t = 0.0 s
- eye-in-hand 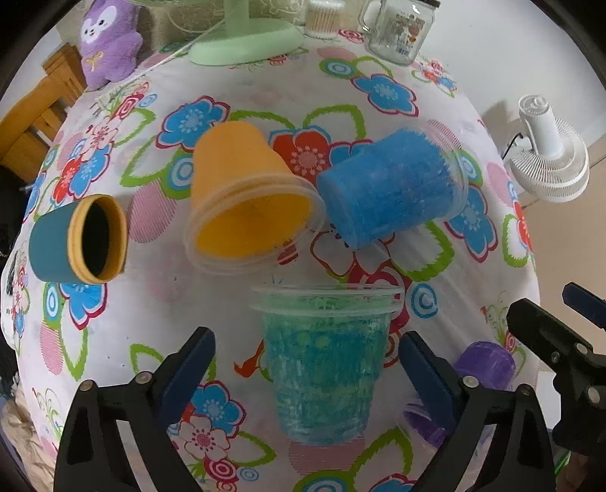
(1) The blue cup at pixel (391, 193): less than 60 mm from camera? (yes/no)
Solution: no
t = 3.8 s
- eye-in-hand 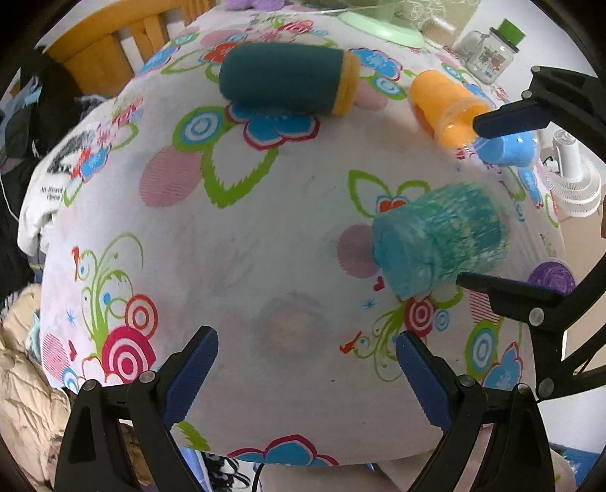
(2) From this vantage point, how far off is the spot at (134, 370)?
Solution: 121 mm or so.
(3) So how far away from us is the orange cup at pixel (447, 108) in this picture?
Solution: Estimated at 141 mm.
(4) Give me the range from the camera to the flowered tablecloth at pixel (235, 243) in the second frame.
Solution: About 148 mm.
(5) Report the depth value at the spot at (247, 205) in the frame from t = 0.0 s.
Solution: The depth is 147 mm.
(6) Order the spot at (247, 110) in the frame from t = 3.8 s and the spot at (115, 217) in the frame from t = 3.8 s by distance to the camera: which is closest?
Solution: Going with the spot at (115, 217) in the frame from t = 3.8 s.
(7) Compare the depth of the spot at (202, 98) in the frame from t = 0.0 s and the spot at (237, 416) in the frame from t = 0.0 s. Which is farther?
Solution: the spot at (202, 98) in the frame from t = 0.0 s
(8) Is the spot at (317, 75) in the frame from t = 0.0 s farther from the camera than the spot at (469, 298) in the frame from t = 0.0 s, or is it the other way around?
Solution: The spot at (317, 75) in the frame from t = 0.0 s, it's more distant.
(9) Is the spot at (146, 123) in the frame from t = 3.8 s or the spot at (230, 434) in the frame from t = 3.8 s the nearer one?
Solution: The spot at (230, 434) in the frame from t = 3.8 s is closer.
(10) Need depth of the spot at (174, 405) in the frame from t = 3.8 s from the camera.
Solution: 61 mm.
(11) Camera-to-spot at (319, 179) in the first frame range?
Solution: I'd estimate 132 mm.
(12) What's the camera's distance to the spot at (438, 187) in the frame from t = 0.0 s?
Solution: Roughly 114 mm.
